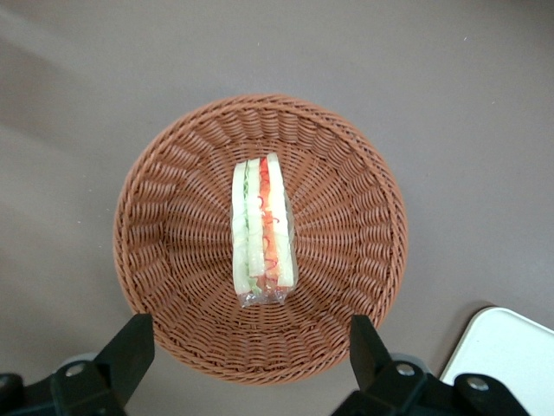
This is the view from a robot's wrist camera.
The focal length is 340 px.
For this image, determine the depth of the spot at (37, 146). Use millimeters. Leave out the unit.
374
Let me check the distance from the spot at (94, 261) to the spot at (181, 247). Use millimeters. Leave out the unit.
105
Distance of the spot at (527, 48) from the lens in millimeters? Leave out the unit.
380
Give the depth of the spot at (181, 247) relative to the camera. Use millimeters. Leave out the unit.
375
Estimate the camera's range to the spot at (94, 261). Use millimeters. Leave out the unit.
385
